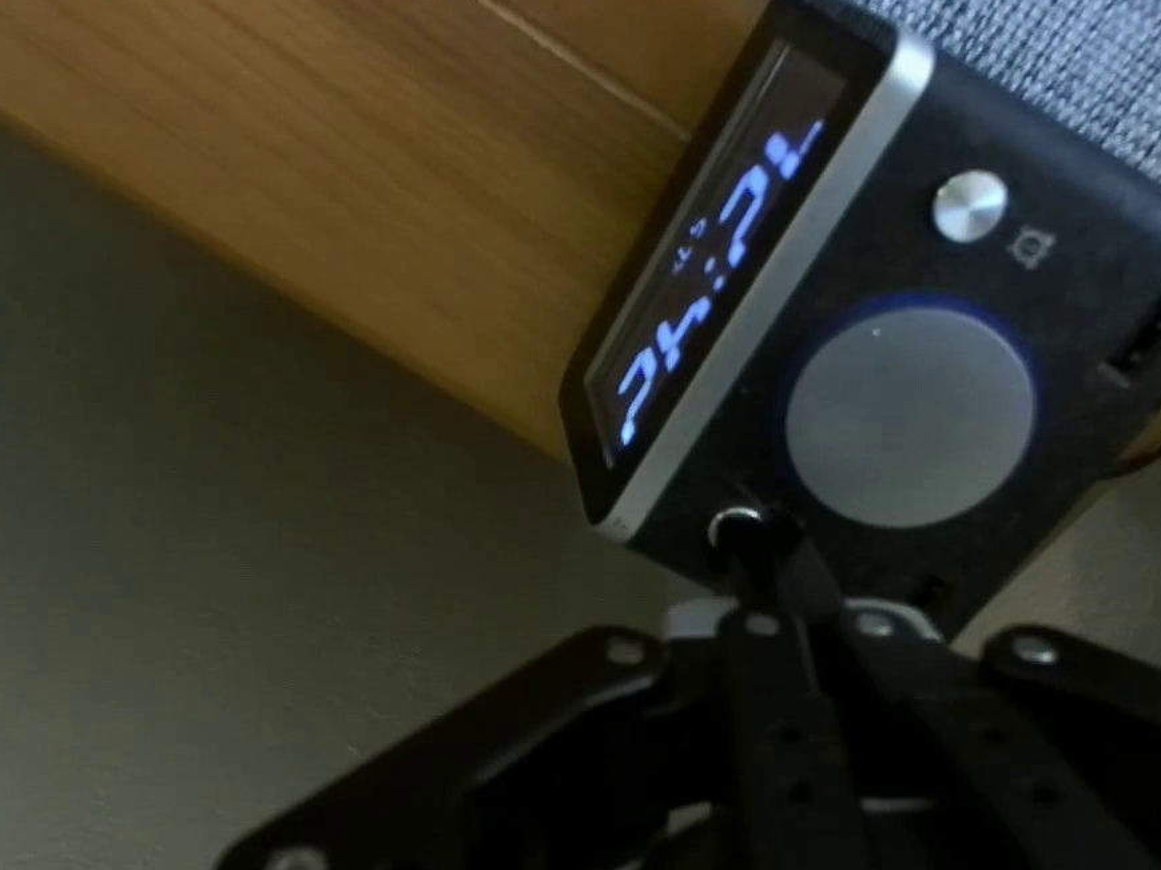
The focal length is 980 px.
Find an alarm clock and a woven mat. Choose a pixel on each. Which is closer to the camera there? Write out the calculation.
Alarm clock: pixel (877, 341), depth ≈ 15.5 cm
Woven mat: pixel (1130, 82), depth ≈ 19.6 cm
Depths: 15.5 < 19.6
Closer to the camera: alarm clock
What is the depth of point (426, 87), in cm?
20.8
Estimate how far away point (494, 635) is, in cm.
54.8
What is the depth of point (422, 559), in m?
0.554
